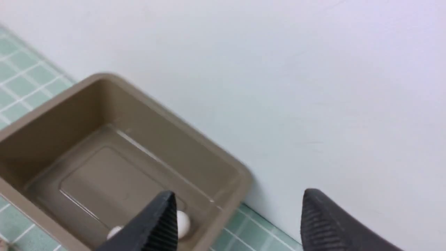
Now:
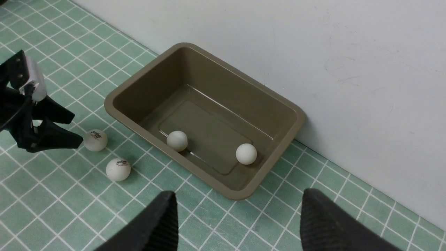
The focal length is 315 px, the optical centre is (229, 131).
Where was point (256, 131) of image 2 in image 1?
[193, 189]
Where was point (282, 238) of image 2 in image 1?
out of view
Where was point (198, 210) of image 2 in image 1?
out of view
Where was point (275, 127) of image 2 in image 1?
[215, 187]
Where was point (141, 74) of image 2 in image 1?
[35, 115]
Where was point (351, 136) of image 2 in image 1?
hidden
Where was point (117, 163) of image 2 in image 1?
out of view
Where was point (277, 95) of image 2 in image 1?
[219, 150]
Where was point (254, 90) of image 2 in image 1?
[191, 142]
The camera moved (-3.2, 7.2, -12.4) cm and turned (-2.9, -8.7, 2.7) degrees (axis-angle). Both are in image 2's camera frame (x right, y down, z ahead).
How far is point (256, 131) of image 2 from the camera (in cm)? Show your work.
Same point in image 1: (193, 189)
Lens distortion: small
With the camera's turn undone = (193, 189) rotated by (2.9, 8.7, -2.7) degrees = (243, 173)
Parallax in y = 173 − 131 = 42 px
Pixels from centre = 173 − 131 = 42 px
Depth = (focal length × move down − pixels from centre × move ahead) / parallax = (315 × 7.2 − 42 × (-12.4)) / 42 = (2268 − (-520.8)) / 42 = 2788.8 / 42 = 66.4 cm
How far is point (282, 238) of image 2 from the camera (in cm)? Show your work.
Same point in image 1: out of view, so can't triangulate
Estimated depth ≈ 53.9 cm
